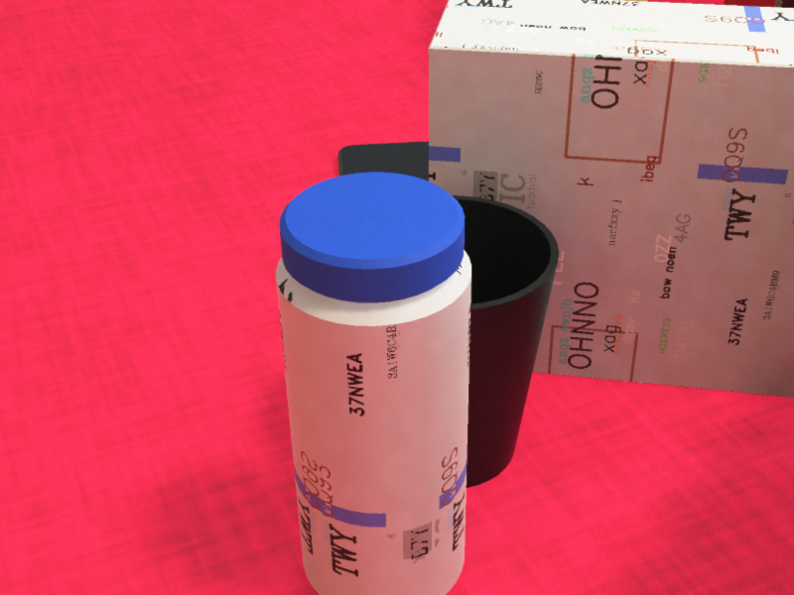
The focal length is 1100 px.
Farther one, the surface at <551, 576> or the jar at pixel <377, 381>? Answer: the surface at <551, 576>
Compute the depth of the surface at <268, 388> in camera coordinates. (in mm) A rough figure will do. Spell it out. Answer: five hundred six millimetres
Do you think the surface at <513, 430> or the surface at <134, 245> is closer to the camera? Answer: the surface at <513, 430>
From the camera, how far is the surface at <393, 179>? (in mm) A rough figure will do. Spell it out. Answer: three hundred forty-nine millimetres
